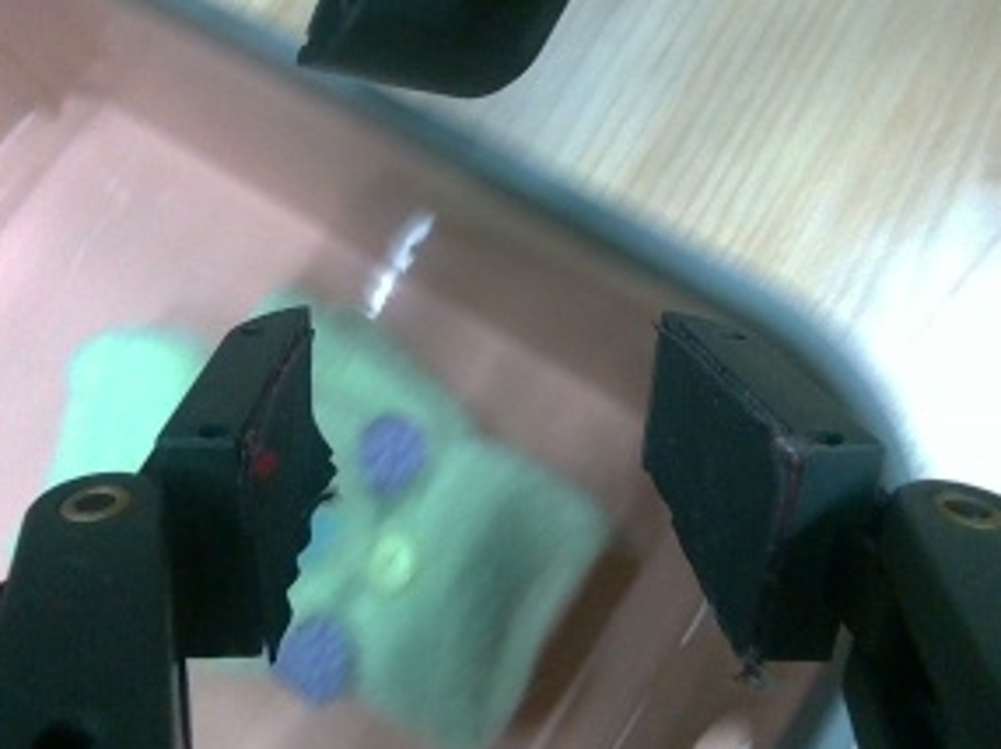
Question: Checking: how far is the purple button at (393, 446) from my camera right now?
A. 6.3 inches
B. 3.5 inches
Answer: A

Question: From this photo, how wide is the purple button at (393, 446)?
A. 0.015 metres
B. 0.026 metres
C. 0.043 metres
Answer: A

